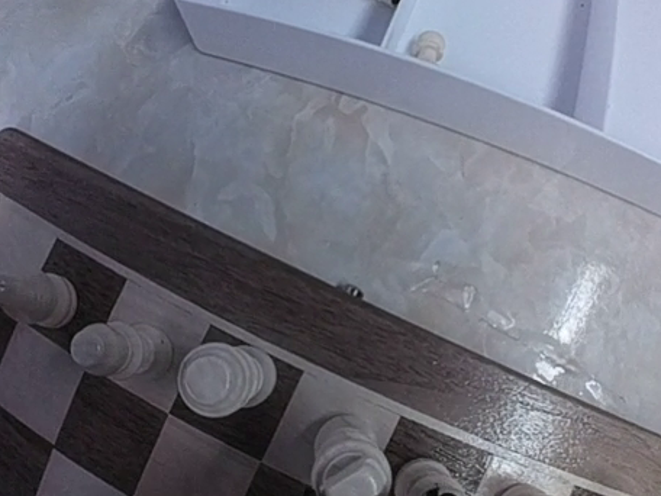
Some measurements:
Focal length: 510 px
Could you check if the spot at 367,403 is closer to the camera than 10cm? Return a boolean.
false
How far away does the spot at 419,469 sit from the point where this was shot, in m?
The depth is 0.135m.
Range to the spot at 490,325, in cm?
Looks like 17.2cm.
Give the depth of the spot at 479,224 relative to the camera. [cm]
Around 18.0cm.
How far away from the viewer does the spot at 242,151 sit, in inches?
7.4in.
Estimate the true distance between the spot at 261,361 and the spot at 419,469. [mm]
Looks like 54mm.
